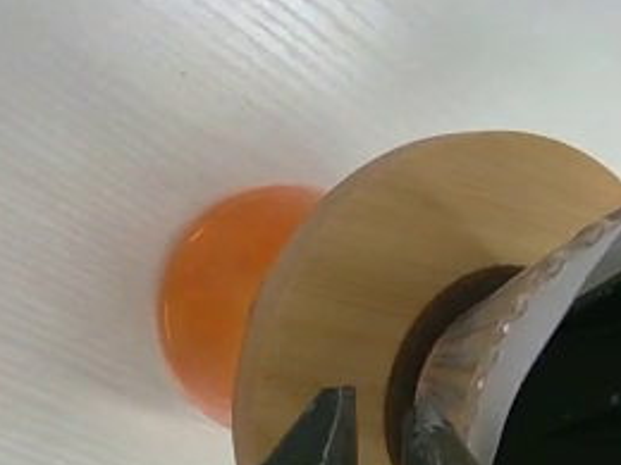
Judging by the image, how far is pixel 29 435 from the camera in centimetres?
30.9

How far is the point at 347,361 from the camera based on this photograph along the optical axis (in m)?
0.189

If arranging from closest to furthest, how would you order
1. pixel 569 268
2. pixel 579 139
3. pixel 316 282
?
pixel 569 268 → pixel 316 282 → pixel 579 139

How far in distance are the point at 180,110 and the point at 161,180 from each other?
0.94 inches

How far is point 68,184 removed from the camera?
0.308 meters

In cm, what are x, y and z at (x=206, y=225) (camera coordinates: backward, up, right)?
(-32.3, 0.2, -3.5)

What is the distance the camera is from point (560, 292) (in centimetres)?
14.5

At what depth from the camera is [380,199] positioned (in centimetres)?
18.4

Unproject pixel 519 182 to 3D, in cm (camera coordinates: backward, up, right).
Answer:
(-19.1, 1.0, 4.3)

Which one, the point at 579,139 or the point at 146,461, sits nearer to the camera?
the point at 146,461

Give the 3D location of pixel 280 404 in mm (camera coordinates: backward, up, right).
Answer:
(-190, -35, -6)

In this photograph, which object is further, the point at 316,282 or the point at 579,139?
the point at 579,139

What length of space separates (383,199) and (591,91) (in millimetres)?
223

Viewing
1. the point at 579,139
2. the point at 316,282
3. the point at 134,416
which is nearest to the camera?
the point at 316,282

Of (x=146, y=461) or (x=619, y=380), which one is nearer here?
(x=619, y=380)

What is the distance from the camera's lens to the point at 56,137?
1.004ft

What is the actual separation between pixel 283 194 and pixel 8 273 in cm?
9.4

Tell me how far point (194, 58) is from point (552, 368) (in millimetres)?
188

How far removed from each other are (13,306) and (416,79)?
16.3 cm

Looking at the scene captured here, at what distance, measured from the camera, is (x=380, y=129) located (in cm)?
34.6

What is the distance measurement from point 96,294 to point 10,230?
3.4cm

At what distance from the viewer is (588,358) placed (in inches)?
6.61

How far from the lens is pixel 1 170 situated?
0.301 meters
